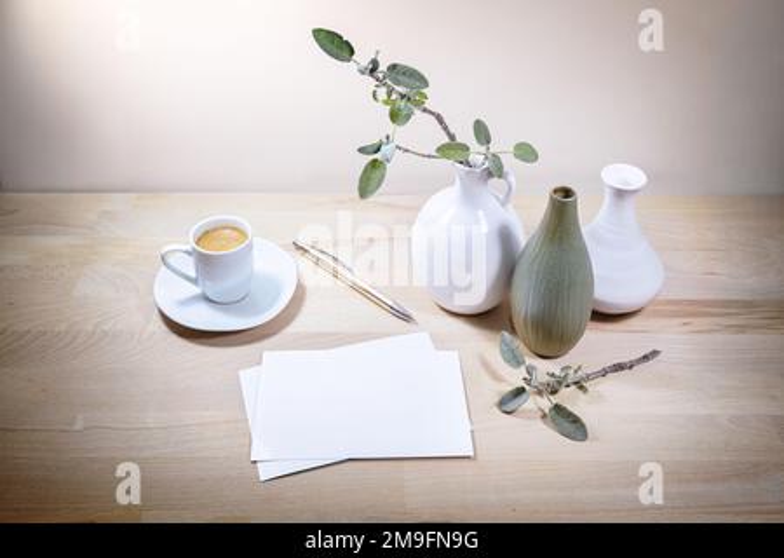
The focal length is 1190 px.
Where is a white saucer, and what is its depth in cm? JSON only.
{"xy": [237, 313], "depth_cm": 106.7}
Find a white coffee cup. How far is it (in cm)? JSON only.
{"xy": [215, 264], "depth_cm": 102.5}
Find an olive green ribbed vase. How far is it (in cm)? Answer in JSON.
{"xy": [553, 281], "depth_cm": 97.3}
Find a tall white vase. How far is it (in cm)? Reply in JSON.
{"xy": [467, 243], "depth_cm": 101.7}
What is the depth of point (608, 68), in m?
1.153
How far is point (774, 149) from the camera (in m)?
1.218
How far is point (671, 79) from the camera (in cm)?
116.2
